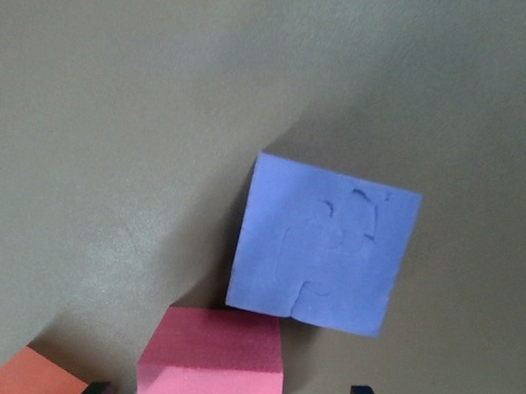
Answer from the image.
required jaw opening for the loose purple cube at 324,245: 6 cm
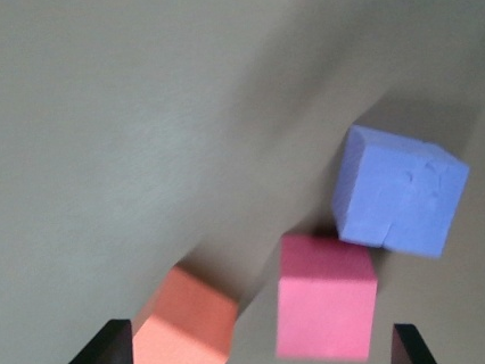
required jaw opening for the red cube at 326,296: 6 cm
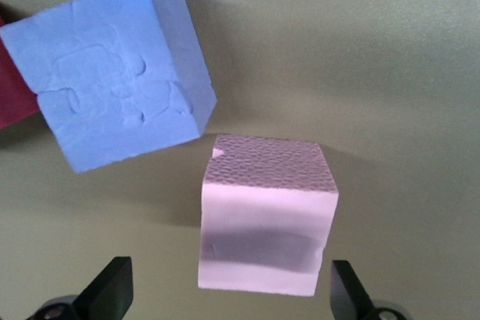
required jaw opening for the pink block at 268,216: 6 cm
